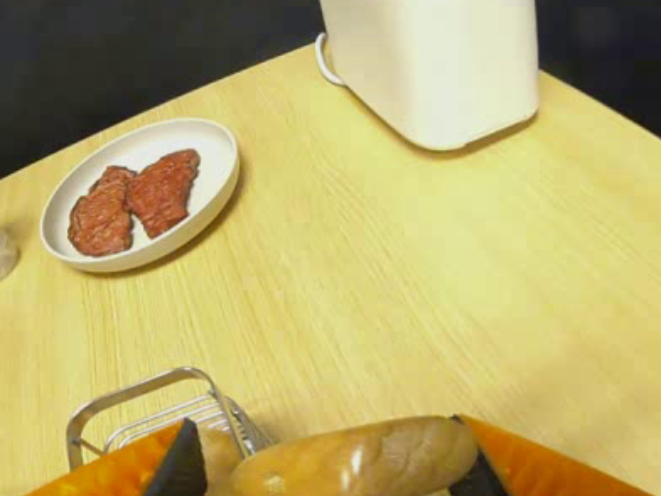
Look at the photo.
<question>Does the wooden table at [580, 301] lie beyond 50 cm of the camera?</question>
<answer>No.</answer>
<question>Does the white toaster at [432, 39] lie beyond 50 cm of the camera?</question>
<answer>No.</answer>
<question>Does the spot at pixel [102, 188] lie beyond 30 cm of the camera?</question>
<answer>Yes.</answer>
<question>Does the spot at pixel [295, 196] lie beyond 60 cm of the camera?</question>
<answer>No.</answer>
